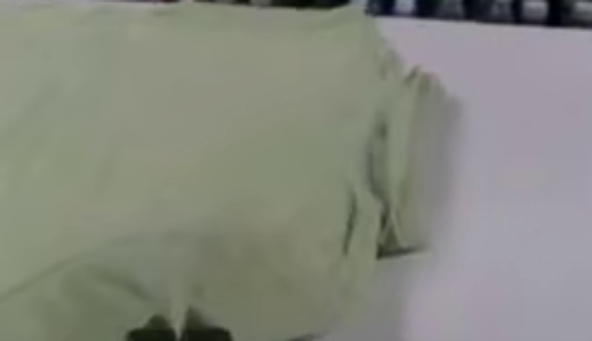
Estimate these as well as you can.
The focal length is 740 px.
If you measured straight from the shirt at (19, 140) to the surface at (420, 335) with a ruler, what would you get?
The 3D distance between the shirt at (19, 140) and the surface at (420, 335) comes to 0.291 metres.
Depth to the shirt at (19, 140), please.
The shirt at (19, 140) lies at roughly 0.483 metres from the camera.
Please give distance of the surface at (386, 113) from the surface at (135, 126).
Going straight from the surface at (386, 113) to the surface at (135, 126) covers 0.177 metres.
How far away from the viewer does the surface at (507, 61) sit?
The z-distance from the camera to the surface at (507, 61) is 0.640 metres.
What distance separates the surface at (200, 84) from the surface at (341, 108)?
Measured in 3D, the distance from the surface at (200, 84) to the surface at (341, 108) is 0.113 metres.
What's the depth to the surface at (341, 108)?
The scene depth at the surface at (341, 108) is 0.538 metres.
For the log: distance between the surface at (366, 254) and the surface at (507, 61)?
In the real scene, the surface at (366, 254) and the surface at (507, 61) are separated by 0.297 metres, point to point.
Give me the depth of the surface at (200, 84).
The depth of the surface at (200, 84) is 0.570 metres.
